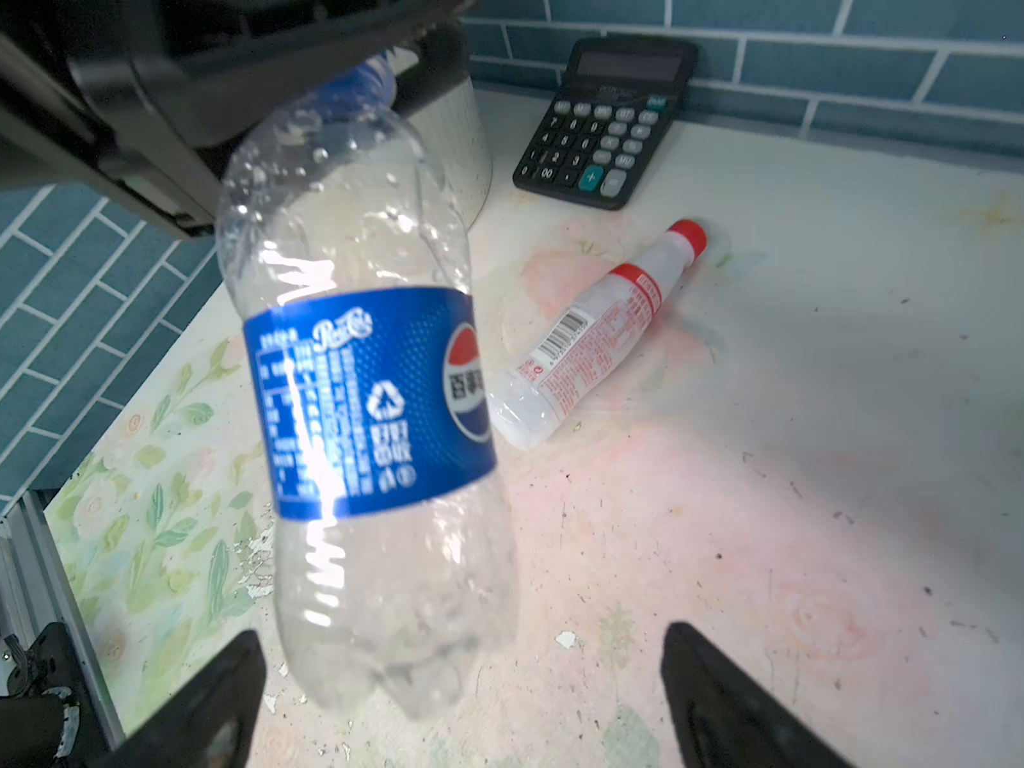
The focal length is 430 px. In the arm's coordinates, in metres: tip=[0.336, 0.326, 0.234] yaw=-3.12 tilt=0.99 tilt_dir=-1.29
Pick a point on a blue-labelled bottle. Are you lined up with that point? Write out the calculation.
Blue-labelled bottle: pixel (364, 399)
Where the gripper would land if lowered straight down: (453, 650)
Gap right in the image ≈ -0.004 m
Gap up in the image ≈ 0.041 m
Image right, in the arm's axes = (cos(yaw), sin(yaw)) = (cos(-3.12), sin(-3.12)) = (-1.000, -0.022)
Image up, in the arm's axes = (-sin(yaw), cos(yaw)) = (0.022, -1.000)
Move = gap right · image right + gap up · image up = -0.004 · (-1.000, -0.022) + 0.041 · (0.022, -1.000) = (0.005, -0.041) m
Goal = tip + move = (0.336, 0.326) + (0.005, -0.041) = (0.341, 0.285) m
Length of the move = √(0.005² + (-0.041)²) = 0.041 m
Lined up (within 0.02 m)? 0.041 ≥ 0.02, so no
